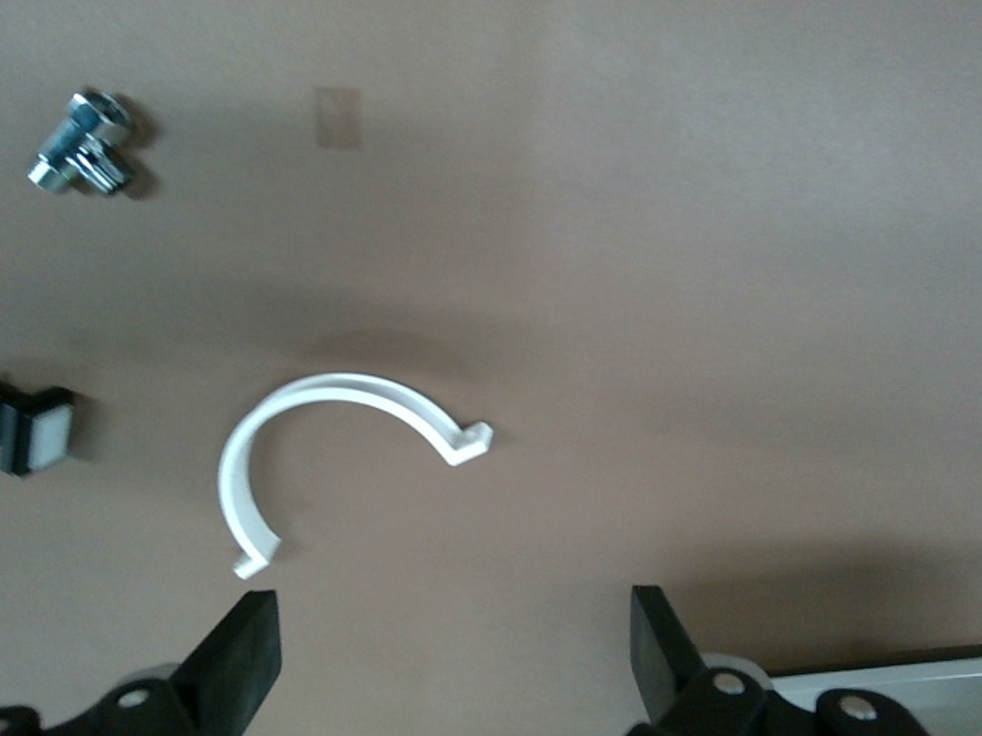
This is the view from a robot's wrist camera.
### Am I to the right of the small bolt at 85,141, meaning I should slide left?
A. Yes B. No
A.

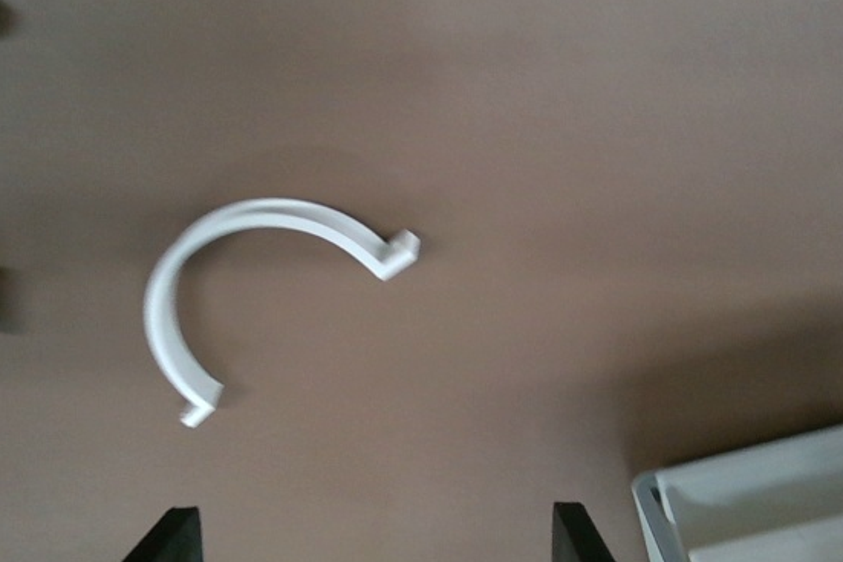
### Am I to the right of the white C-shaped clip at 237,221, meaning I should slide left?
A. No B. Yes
B.

